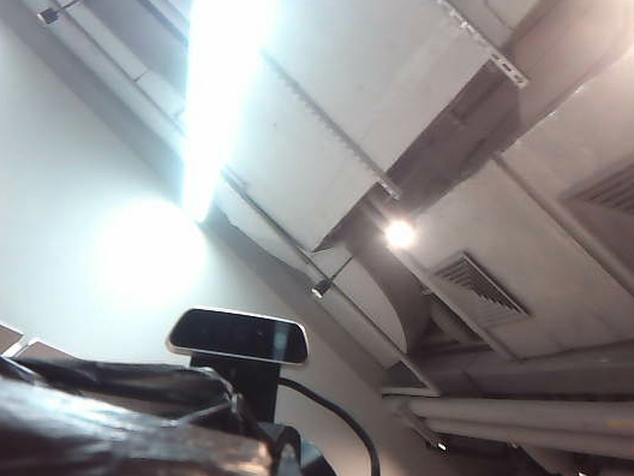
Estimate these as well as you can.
Tell me whether the stand located at 252,388 is closer to the camera than the surface at 226,118. -> Yes.
Guess how far the surface at 509,100 is from the lens. Answer in a sentence. -> It's about 2.87 meters away.
The surface at 456,66 and the surface at 530,96: which is further from the camera? Answer in a sentence. -> That would be the surface at 530,96.
Need depth of the surface at 404,456 from the camera. Tell me briefly. -> Estimated at 5.10 meters.
Ranking the surface at 174,349 and the surface at 485,154 by distance from the camera, which comes out farther? Tell me briefly. -> the surface at 485,154
